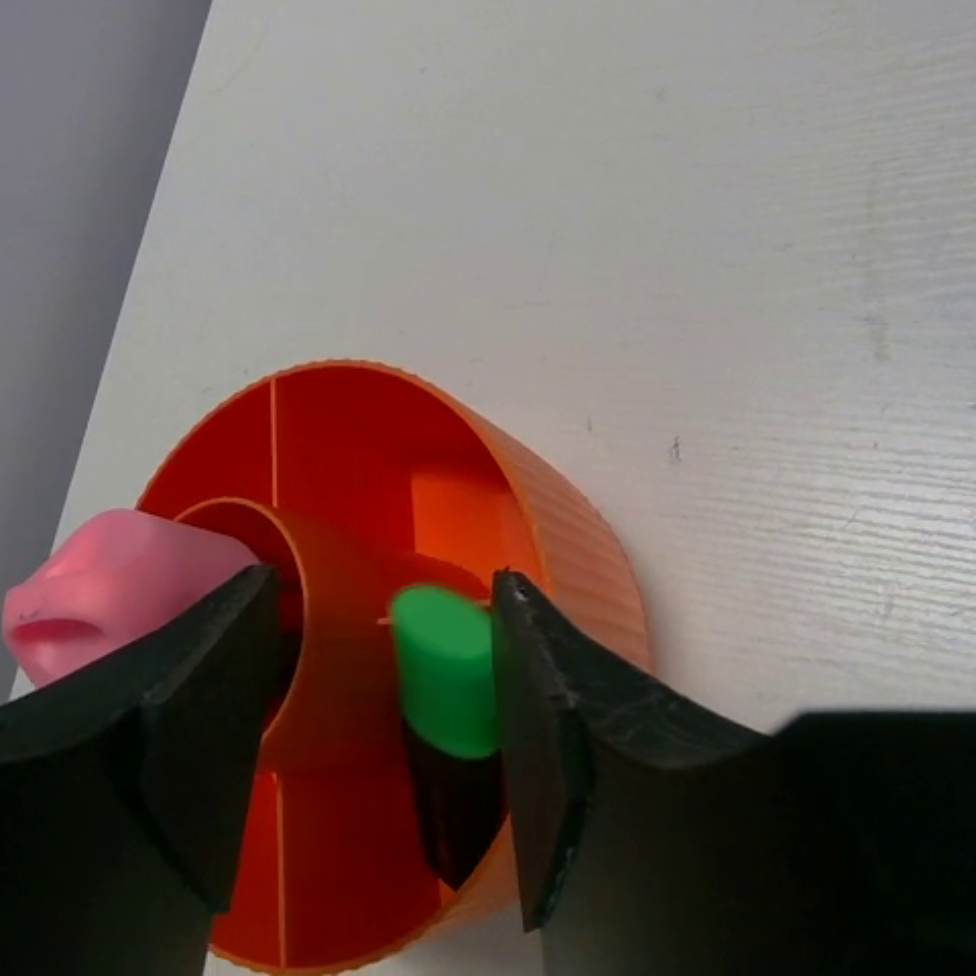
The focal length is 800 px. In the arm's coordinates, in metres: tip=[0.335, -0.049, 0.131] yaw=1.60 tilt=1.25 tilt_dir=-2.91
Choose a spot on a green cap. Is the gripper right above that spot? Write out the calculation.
Green cap: at (446, 667)
Spot straight below the gripper: (459, 610)
Error right in the picture ≈ -0.002 m
Error up in the picture ≈ -0.012 m
Picture right, in the arm's axes = (cos(yaw), sin(yaw)) = (cos(1.60), sin(1.60)) = (-0.029, 1.000)
Picture up, in the arm's axes = (-sin(yaw), cos(yaw)) = (-1.000, -0.029)
Move = error right · picture right + error up · picture up = -0.002 · (-0.029, 1.000) + (-0.012) · (-1.000, -0.029) = (0.012, -0.002) m
Target = tip + move = (0.335, -0.049) + (0.012, -0.002) = (0.347, -0.051) m
Distance to move = √(0.012² + (-0.002)²) = 0.012 m
Lined up (within 0.02 m)? 0.012 < 0.02, so yes
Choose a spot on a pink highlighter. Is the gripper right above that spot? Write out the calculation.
Pink highlighter: at (108, 590)
Spot straight below the gripper: (459, 610)
Error right in the picture ≈ -0.042 m
Error up in the picture ≈ -0.002 m
Picture right, in the arm's axes = (cos(yaw), sin(yaw)) = (cos(1.60), sin(1.60)) = (-0.029, 1.000)
Picture up, in the arm's axes = (-sin(yaw), cos(yaw)) = (-1.000, -0.029)
Move = error right · picture right + error up · picture up = -0.042 · (-0.029, 1.000) + (-0.002) · (-1.000, -0.029) = (0.003, -0.042) m
Target = tip + move = (0.335, -0.049) + (0.003, -0.042) = (0.338, -0.091) m
Distance to move = √(0.003² + (-0.042)²) = 0.042 m
Lined up (within 0.02 m)? 0.042 ≥ 0.02, so no
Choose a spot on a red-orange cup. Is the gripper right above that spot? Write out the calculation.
Red-orange cup: at (566, 529)
Spot straight below the gripper: (459, 610)
Error right in the picture ≈ 0.017 m
Error up in the picture ≈ 0.023 m
Picture right, in the arm's axes = (cos(yaw), sin(yaw)) = (cos(1.60), sin(1.60)) = (-0.029, 1.000)
Picture up, in the arm's axes = (-sin(yaw), cos(yaw)) = (-1.000, -0.029)
Move = error right · picture right + error up · picture up = 0.017 · (-0.029, 1.000) + 0.023 · (-1.000, -0.029) = (-0.023, 0.016) m
Target = tip + move = (0.335, -0.049) + (-0.023, 0.016) = (0.312, -0.033) m
Distance to move = √((-0.023)² + 0.016²) = 0.028 m
Lined up (within 0.02 m)? 0.028 ≥ 0.02, so no
